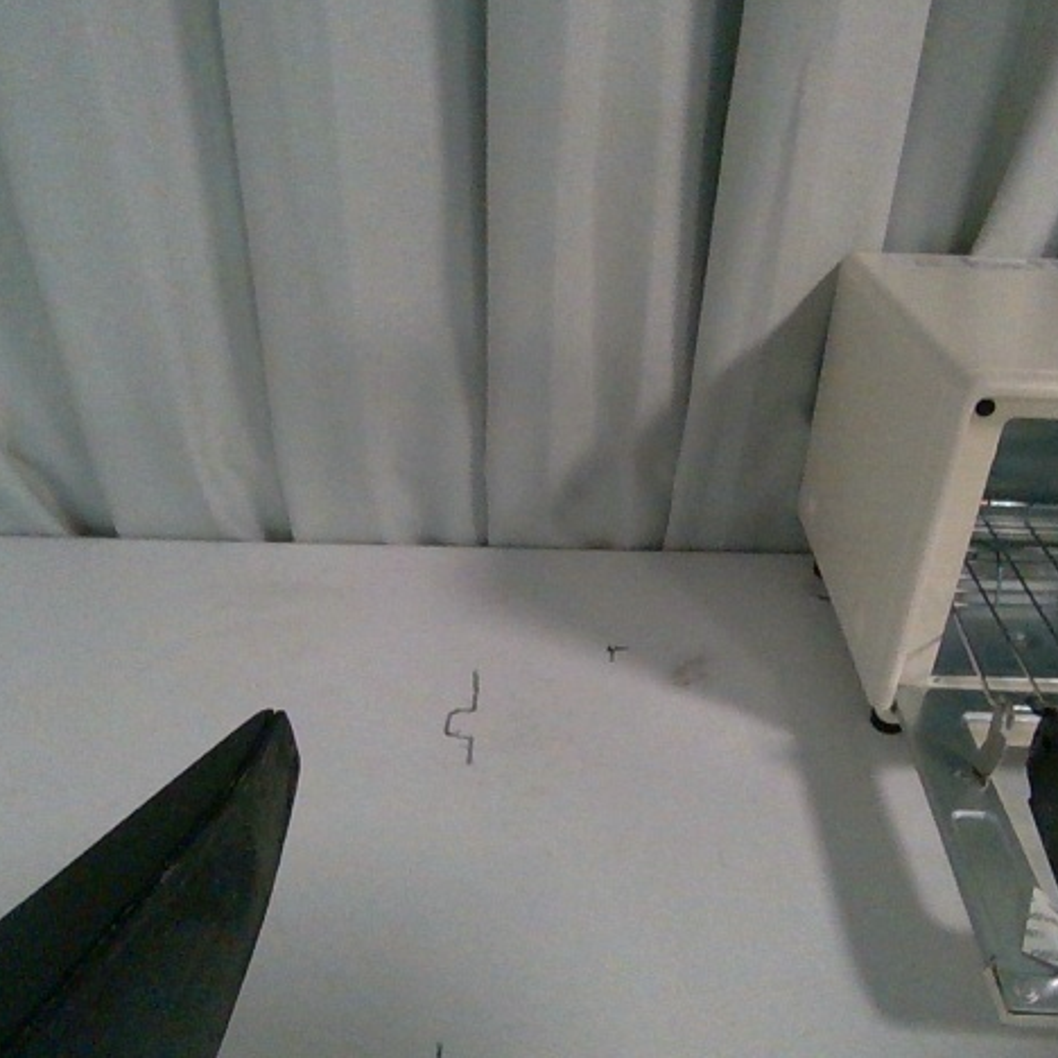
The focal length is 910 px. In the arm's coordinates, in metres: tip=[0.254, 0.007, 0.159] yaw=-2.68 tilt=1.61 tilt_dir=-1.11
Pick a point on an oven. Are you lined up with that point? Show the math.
Oven: at (925, 448)
Spot straight below the gripper: below the image
Offset right in the image ≈ 0.152 m
Offset up in the image ≈ 0.279 m
Image right, in the arm's axes = (cos(yaw), sin(yaw)) = (cos(-2.68), sin(-2.68)) = (-0.895, -0.445)
Image up, in the arm's axes = (-sin(yaw), cos(yaw)) = (0.445, -0.895)
Move = offset right · image right + offset up · image up = 0.152 · (-0.895, -0.445) + 0.279 · (0.445, -0.895) = (-0.012, -0.317) m
Goal = tip + move = (0.254, 0.007) + (-0.012, -0.317) = (0.242, -0.310) m
Distance to move = √((-0.012)² + (-0.317)²) = 0.317 m
Lined up (within 0.02 m)? 0.317 ≥ 0.02, so no
